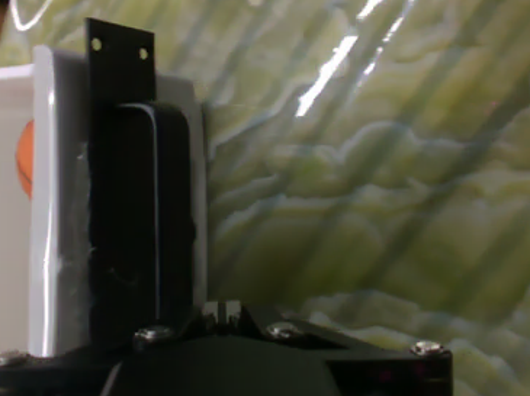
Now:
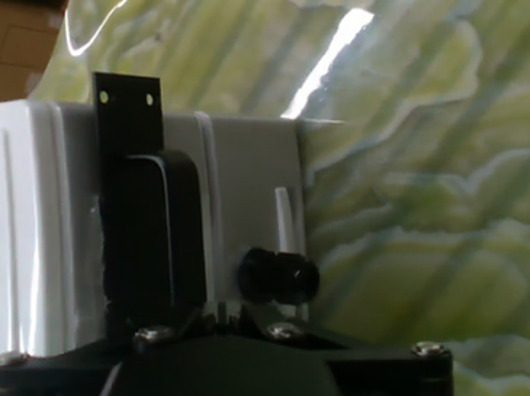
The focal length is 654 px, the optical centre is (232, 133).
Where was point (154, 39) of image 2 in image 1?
hidden
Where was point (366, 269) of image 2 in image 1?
[256, 233]
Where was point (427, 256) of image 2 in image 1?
[305, 220]
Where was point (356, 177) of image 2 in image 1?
[250, 150]
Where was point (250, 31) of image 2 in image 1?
[166, 18]
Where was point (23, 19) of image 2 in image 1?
hidden
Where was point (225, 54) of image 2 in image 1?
hidden
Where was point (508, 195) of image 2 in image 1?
[371, 163]
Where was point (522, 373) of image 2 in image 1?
[378, 324]
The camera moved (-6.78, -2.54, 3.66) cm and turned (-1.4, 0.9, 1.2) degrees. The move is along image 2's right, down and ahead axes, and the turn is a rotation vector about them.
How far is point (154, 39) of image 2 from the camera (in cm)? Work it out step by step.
Same point in image 1: hidden, so can't triangulate
Estimated depth ≈ 48.0 cm
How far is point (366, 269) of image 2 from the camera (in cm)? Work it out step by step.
Same point in image 1: (256, 233)
Lens distortion: small
With the camera's turn undone = (256, 233) rotated by (1.4, -0.9, -1.2) degrees = (248, 216)
Parallax in x = 248 − 366 = -118 px
Pixels from centre = 248 − 232 = 16 px
Depth = (focal length × move right − pixels from centre × move ahead) ÷ parallax = (654 × (-6.78) − 16 × 3.66) ÷ (-118) = (-4434.12 − 58.56) ÷ (-118) = -4492.68 ÷ (-118) = 38.1 cm
